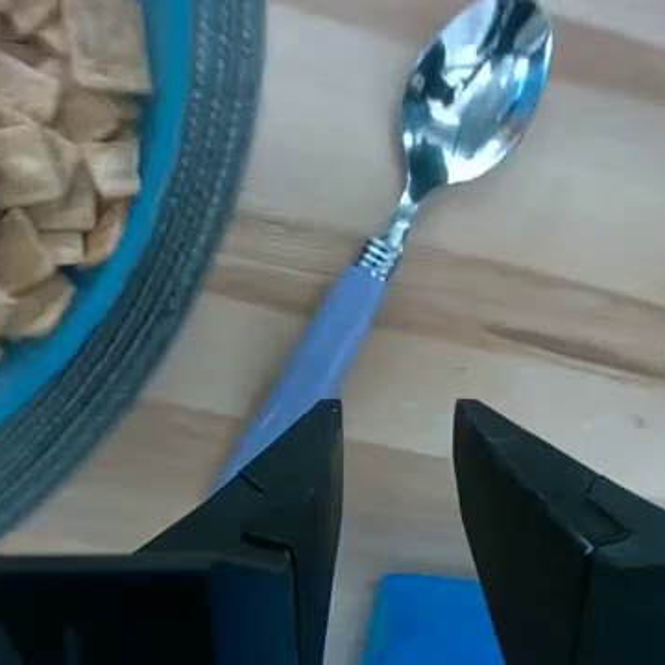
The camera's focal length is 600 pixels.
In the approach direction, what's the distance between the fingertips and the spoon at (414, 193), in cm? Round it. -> 8 centimeters
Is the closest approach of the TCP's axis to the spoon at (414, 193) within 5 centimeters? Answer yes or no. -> yes
